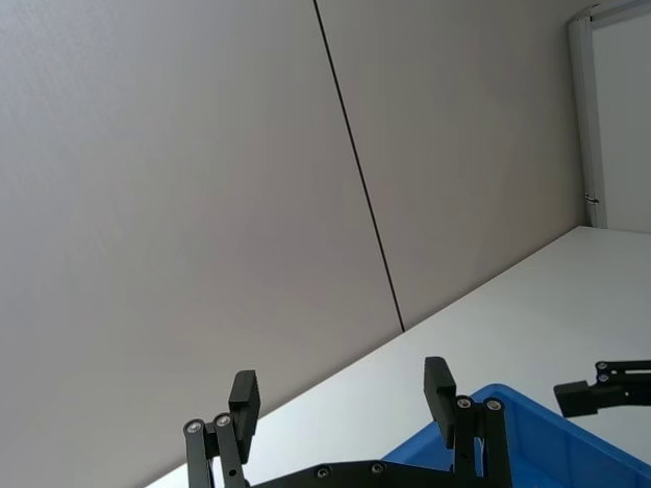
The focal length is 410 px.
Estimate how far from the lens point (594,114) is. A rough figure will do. Looks like 66 cm.
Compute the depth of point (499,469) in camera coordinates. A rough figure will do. About 13 cm from the camera.
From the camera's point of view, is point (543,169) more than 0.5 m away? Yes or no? yes
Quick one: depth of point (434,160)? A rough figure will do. The depth is 59 cm.
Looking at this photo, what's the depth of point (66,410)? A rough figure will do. Estimated at 42 cm.
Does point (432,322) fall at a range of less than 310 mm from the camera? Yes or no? no
